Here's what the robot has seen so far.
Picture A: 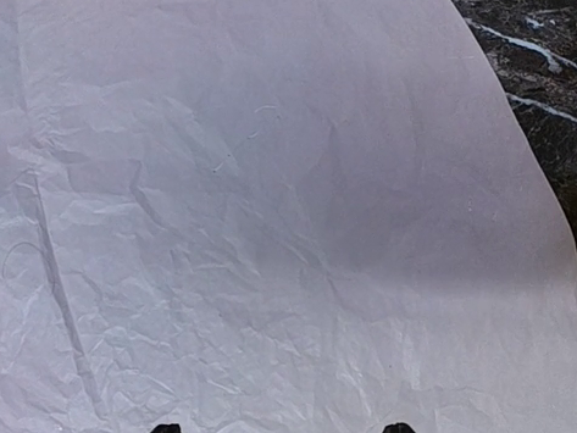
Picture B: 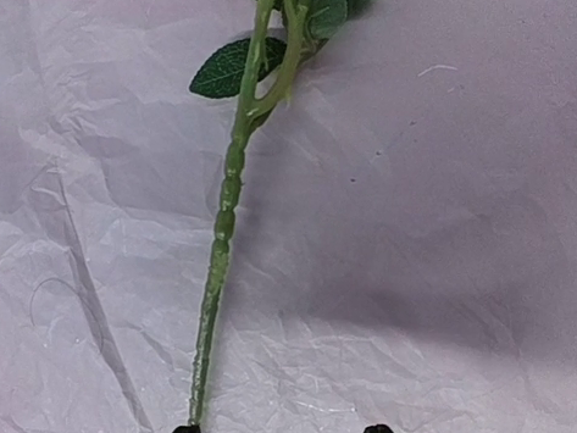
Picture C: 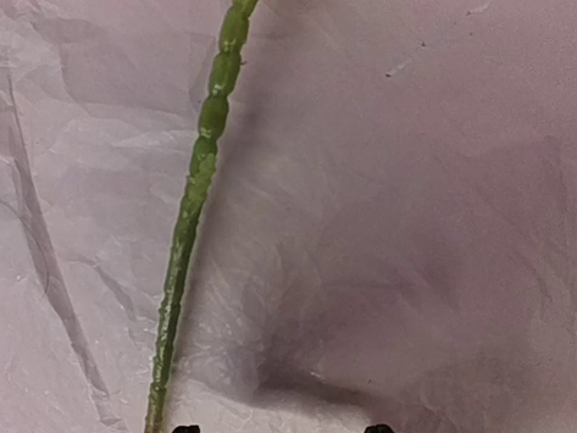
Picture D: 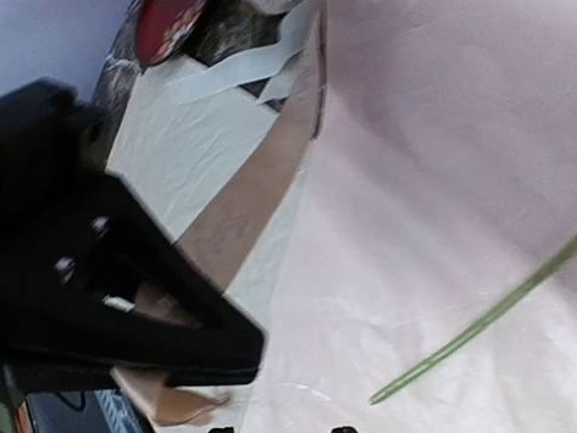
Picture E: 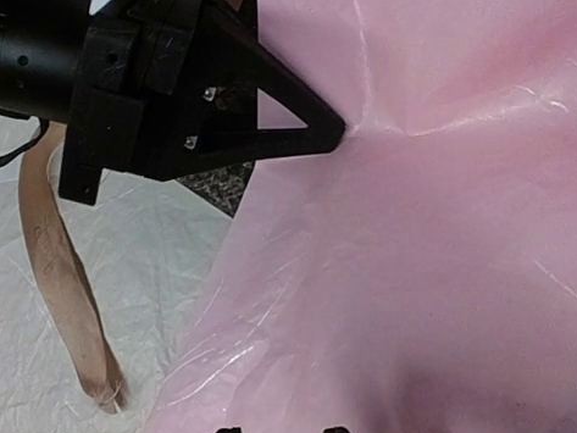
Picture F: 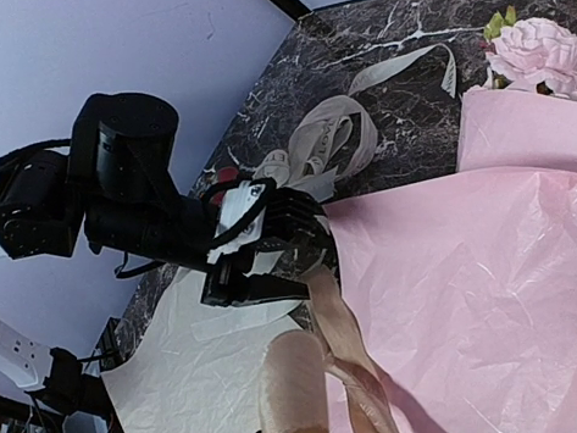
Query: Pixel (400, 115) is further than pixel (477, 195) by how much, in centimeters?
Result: 19.2 cm
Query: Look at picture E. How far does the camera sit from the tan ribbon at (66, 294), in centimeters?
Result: 20.5 cm
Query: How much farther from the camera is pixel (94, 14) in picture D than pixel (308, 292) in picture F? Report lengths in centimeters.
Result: 18.1 cm
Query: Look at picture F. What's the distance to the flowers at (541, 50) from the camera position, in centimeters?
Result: 19.4 cm
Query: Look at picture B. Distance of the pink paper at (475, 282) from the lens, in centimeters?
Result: 11.5 cm
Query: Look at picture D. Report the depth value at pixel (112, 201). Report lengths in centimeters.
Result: 12.8 cm
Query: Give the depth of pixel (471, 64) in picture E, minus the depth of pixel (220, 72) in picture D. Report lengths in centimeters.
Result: -18.1 cm
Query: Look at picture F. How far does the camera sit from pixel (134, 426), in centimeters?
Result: 50.4 cm
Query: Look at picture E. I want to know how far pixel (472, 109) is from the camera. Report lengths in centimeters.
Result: 15.0 cm
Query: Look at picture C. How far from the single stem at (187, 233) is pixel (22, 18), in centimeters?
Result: 8.8 cm
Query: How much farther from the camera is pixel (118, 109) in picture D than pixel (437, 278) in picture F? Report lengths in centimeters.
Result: 22.5 cm
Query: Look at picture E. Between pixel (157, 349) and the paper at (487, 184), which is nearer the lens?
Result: the paper at (487, 184)
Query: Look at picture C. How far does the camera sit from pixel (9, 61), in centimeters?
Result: 10.4 cm
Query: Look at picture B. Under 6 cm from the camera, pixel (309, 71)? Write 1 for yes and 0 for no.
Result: 0
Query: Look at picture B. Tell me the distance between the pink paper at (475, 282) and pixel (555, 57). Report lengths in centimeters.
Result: 7.5 cm
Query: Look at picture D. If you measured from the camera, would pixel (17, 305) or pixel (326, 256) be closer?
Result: pixel (17, 305)
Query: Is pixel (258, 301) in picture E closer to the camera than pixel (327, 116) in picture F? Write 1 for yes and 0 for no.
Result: 1
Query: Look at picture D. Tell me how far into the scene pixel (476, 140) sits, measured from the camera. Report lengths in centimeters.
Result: 17.4 cm
